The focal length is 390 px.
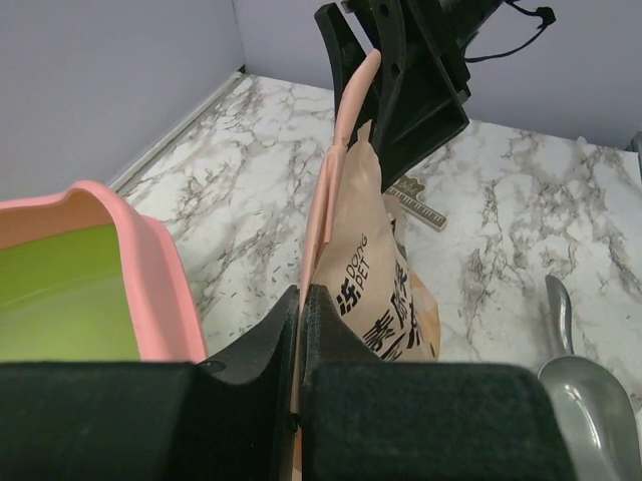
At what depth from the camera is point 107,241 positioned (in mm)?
434

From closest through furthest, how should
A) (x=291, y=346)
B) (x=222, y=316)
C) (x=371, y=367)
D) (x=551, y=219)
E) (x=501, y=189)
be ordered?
(x=371, y=367), (x=291, y=346), (x=222, y=316), (x=551, y=219), (x=501, y=189)

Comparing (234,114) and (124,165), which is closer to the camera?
(124,165)

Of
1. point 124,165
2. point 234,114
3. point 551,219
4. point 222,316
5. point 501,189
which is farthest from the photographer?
point 234,114

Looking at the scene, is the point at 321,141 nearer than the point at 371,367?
No

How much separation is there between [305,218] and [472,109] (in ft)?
1.344

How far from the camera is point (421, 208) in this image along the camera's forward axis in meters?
0.535

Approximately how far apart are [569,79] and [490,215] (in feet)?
0.954

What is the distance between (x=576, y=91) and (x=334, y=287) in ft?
2.204

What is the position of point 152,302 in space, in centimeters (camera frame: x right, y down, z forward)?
(-13.2, 4.3, 30.0)

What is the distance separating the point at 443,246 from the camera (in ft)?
1.652

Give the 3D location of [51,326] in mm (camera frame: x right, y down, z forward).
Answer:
(-301, 89, 429)

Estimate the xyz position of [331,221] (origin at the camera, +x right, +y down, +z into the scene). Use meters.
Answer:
(0.003, -0.009, 0.156)

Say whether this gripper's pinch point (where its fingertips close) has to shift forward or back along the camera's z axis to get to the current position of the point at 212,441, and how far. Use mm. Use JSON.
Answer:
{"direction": "back", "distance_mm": 112}

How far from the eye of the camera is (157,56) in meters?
0.612

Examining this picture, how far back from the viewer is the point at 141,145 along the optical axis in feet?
2.081

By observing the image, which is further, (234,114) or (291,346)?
(234,114)

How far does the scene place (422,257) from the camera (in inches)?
19.40

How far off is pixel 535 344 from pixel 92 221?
19.12 inches

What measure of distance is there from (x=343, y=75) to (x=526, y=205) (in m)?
0.383

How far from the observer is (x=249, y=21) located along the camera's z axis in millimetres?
764

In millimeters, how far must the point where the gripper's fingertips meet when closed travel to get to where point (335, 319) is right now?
44

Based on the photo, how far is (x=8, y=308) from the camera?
437 mm

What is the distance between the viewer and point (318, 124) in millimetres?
679

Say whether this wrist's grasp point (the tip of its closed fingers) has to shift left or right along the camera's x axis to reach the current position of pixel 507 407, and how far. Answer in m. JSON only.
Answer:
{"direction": "right", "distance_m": 0.022}

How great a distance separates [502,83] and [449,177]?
22.2cm

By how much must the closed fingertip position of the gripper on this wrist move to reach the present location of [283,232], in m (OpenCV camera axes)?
(-0.047, -0.035, 0.371)
